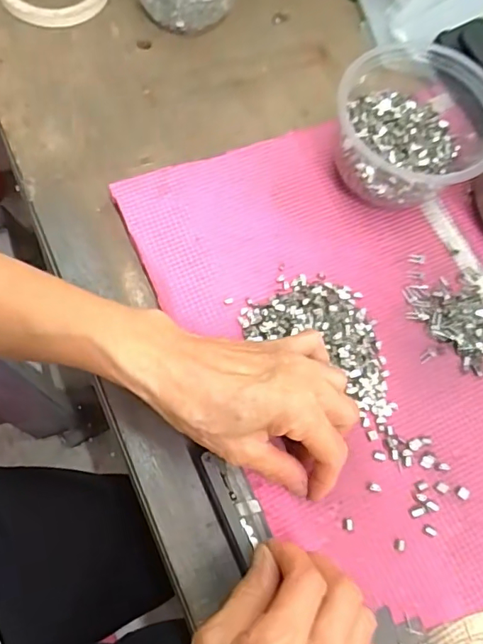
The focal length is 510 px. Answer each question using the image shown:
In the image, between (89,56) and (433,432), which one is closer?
(433,432)

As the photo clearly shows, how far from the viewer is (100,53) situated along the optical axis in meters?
0.451

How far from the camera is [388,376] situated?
366mm

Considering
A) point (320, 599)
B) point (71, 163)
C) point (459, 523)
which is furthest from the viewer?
point (71, 163)

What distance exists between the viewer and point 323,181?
42.3cm

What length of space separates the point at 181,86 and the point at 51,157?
0.130 metres

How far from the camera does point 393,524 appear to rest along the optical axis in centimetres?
32.7

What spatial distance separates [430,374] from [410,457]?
6.4cm

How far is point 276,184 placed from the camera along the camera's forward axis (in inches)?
16.24

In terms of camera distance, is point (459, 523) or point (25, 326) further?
point (459, 523)

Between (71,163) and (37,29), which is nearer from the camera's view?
(71,163)

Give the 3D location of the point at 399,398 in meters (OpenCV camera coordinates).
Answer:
(0.107, 0.055, 0.363)

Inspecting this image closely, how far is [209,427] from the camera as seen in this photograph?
269mm

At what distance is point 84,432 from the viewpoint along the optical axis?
3.207 ft

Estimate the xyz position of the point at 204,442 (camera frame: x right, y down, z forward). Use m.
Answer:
(-0.021, 0.068, 0.276)

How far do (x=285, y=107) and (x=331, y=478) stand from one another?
0.321 meters

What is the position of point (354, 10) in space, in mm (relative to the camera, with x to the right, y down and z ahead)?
(99, -281, 523)

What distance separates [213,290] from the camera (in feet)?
1.213

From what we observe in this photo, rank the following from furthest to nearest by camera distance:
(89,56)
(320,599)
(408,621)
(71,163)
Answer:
(89,56) > (71,163) > (408,621) > (320,599)

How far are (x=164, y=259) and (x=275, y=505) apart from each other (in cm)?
18.8

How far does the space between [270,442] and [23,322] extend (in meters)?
0.155

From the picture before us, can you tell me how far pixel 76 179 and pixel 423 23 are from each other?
34.5cm

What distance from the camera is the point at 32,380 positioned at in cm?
78.3
